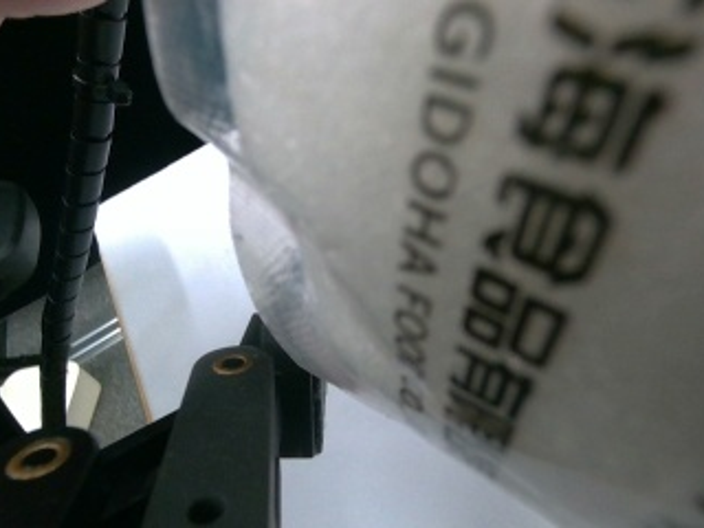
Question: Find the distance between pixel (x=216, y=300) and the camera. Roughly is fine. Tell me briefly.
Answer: Pixel (x=216, y=300) lies at roughly 27 cm from the camera.

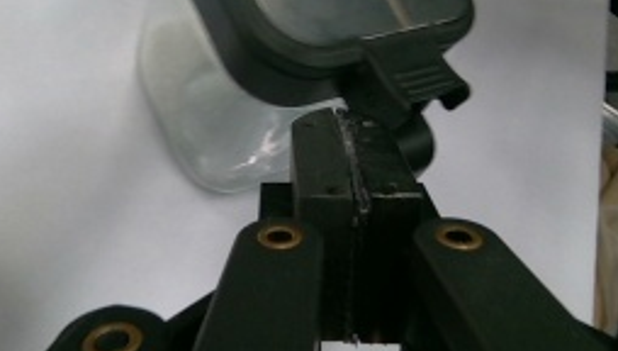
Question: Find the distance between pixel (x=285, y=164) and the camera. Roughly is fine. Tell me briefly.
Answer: Pixel (x=285, y=164) lies at roughly 21 cm from the camera.

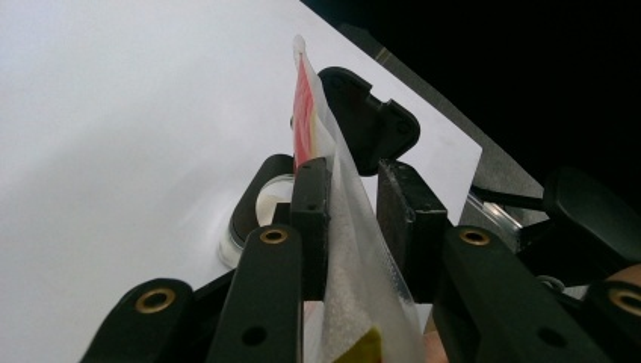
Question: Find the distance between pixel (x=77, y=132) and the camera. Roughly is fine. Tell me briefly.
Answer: Pixel (x=77, y=132) lies at roughly 27 cm from the camera.

